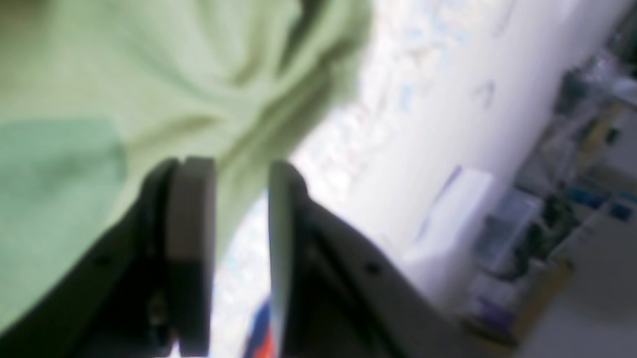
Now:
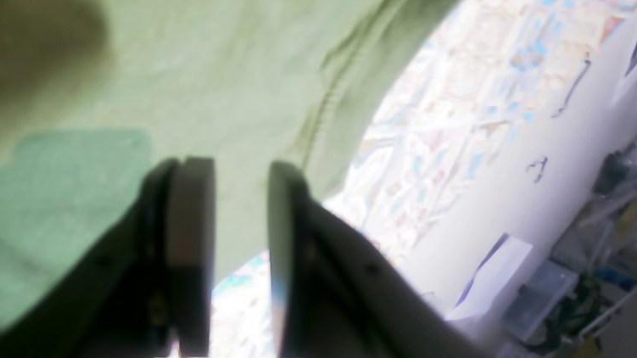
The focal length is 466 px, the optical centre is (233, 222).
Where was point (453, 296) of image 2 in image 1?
[408, 235]
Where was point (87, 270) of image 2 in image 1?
on the gripper
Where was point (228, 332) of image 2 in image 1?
hidden
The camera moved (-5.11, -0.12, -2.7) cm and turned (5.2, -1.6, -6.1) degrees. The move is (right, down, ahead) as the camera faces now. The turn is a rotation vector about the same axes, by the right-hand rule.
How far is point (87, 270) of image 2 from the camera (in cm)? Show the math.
Match in image 1: it moves with the camera, so can't triangulate
Depth by eye ≈ 8.2 cm
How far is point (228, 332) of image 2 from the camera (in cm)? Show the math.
Match in image 1: hidden, so can't triangulate
Depth by eye ≈ 28.1 cm
